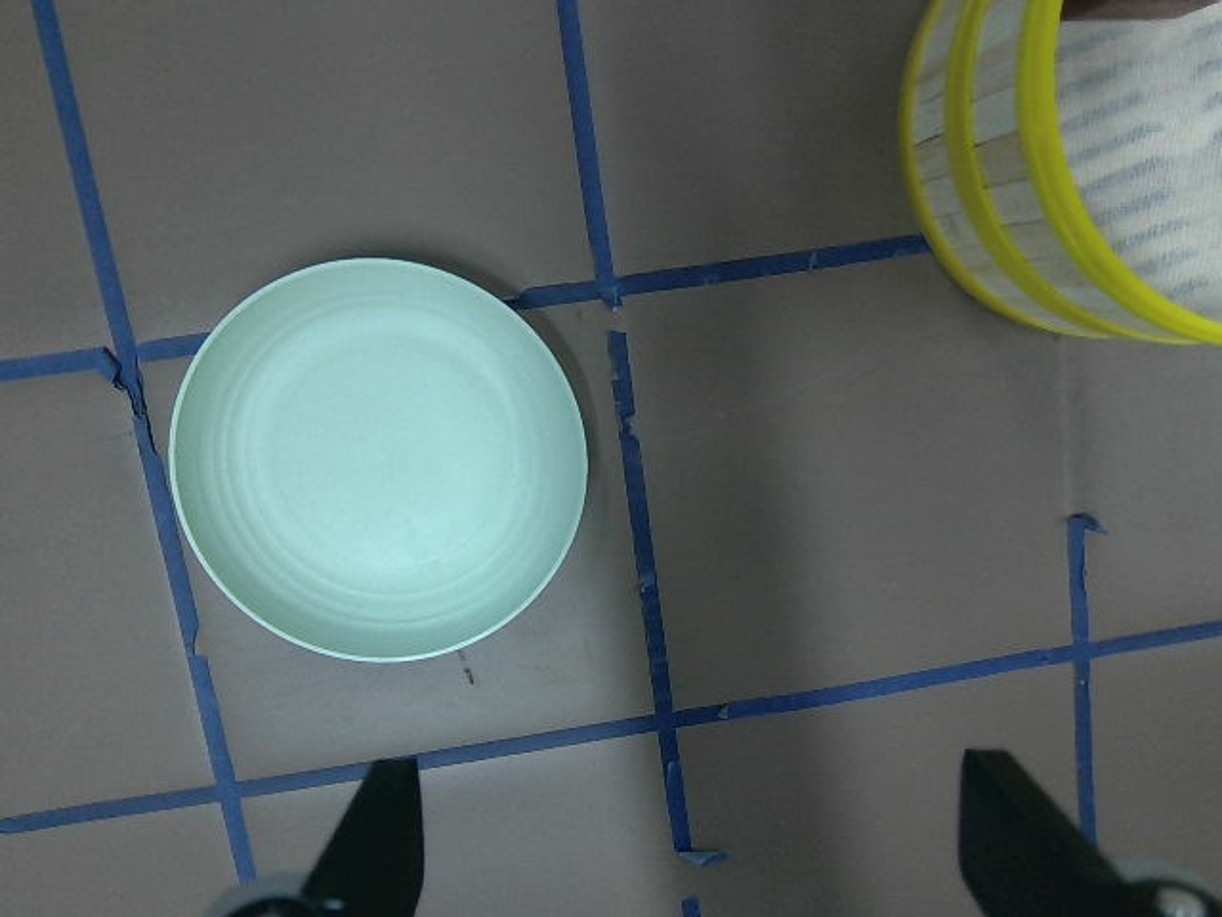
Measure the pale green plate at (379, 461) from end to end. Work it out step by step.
Real size ~ 20.1 cm
Edge pixels: (168, 460), (587, 460)
Apparent size = 587 - 168 = 419 px
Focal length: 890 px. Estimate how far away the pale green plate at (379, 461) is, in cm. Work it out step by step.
Depth = focal length * real size / apparent size = 890 * 20.1 / 419 = 42.7 cm
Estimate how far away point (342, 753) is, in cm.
48.8
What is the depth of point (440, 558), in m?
0.467
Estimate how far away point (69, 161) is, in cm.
42.2
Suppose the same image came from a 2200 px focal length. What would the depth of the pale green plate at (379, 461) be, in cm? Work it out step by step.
Depth = focal length * real size / apparent size = 2200 * 20.1 / 419 = 105.5 cm
